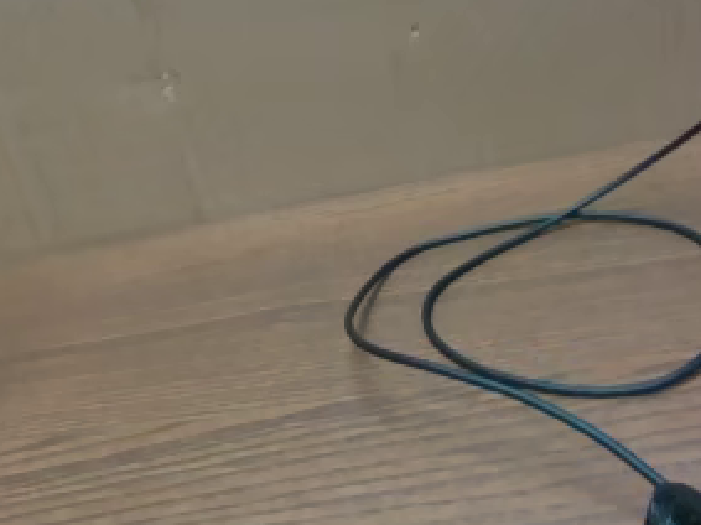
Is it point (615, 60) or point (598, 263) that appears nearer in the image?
point (598, 263)

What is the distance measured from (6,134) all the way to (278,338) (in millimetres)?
318

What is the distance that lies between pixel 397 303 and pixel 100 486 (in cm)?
19.7

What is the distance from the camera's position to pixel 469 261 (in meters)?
0.51

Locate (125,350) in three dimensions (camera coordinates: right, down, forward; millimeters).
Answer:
(-144, 56, 501)

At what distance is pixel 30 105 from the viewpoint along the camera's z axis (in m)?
0.61

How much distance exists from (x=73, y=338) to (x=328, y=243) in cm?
18.7

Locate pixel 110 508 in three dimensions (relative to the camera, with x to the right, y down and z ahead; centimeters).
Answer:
(-11.5, 11.7, 37.6)

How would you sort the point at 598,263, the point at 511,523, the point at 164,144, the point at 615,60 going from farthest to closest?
the point at 164,144, the point at 615,60, the point at 598,263, the point at 511,523

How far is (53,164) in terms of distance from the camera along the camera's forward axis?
63.5 centimetres

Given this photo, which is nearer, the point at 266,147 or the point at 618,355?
the point at 618,355

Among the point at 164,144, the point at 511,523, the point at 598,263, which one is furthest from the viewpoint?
the point at 164,144

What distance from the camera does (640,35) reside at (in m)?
0.58

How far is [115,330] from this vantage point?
20.57 inches

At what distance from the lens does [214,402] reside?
1.427 feet

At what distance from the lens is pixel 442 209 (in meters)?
0.58

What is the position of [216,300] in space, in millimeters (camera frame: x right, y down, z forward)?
(-91, 25, 532)

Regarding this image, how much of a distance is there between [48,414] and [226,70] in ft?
0.94

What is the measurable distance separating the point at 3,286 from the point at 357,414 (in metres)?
0.37

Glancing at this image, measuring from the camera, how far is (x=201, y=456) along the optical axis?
396 mm

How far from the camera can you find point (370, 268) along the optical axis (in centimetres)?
52.6

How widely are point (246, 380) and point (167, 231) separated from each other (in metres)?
0.24

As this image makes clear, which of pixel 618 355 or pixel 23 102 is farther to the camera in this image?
pixel 23 102
